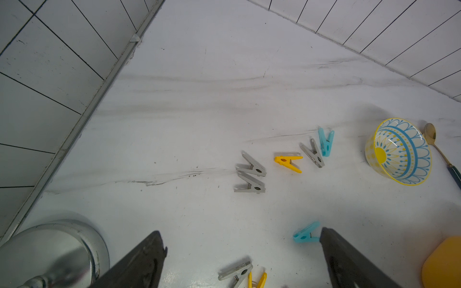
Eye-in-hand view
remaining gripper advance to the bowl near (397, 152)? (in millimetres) approximately 235mm
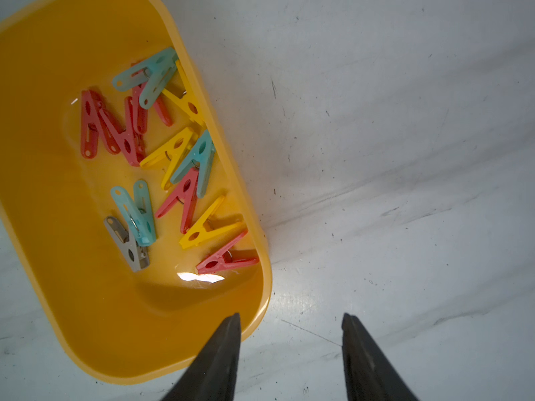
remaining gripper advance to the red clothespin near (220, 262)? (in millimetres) approximately 96mm
